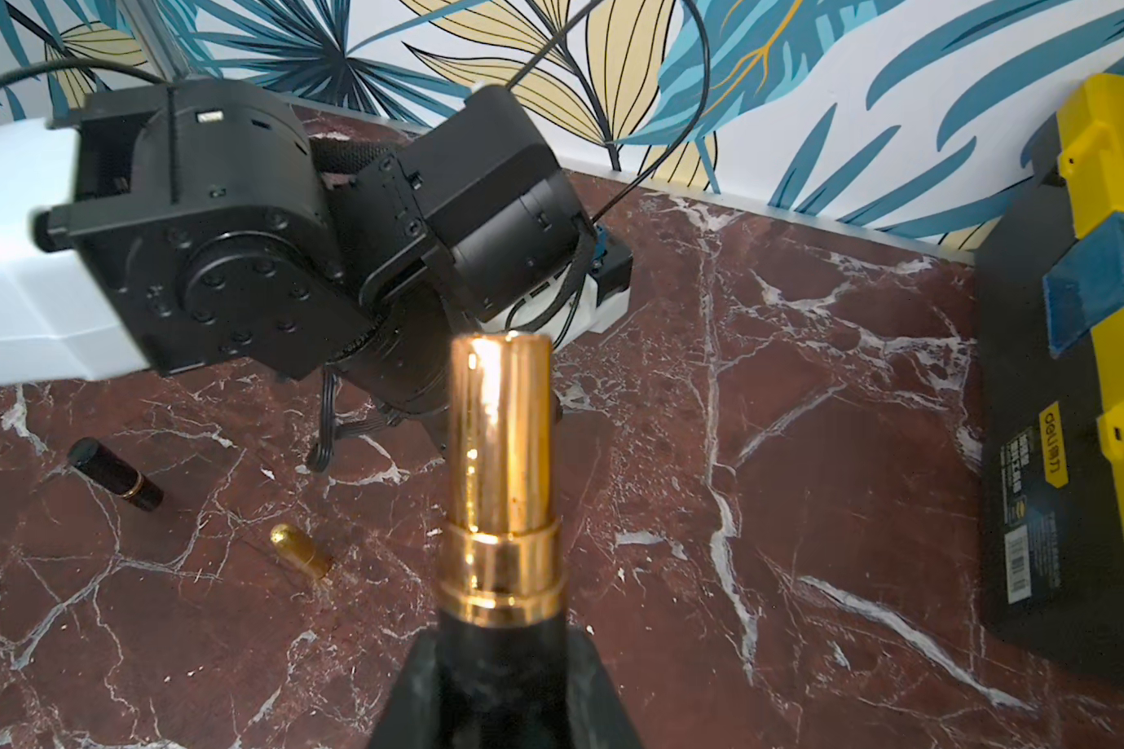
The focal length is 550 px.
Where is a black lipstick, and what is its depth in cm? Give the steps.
Position in the image: (113, 477)
Endpoints: (72, 445), (157, 508)
Size in the image = sqrt((157 - 72)**2 + (508 - 445)**2) = 106 px
Physical size ~ 7.9 cm
Depth = focal length * physical size / size in the image = 550 * 7.9 / 106 = 41.0 cm
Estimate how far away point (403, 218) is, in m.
0.20
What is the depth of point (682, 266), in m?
0.53
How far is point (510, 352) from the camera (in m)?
0.08
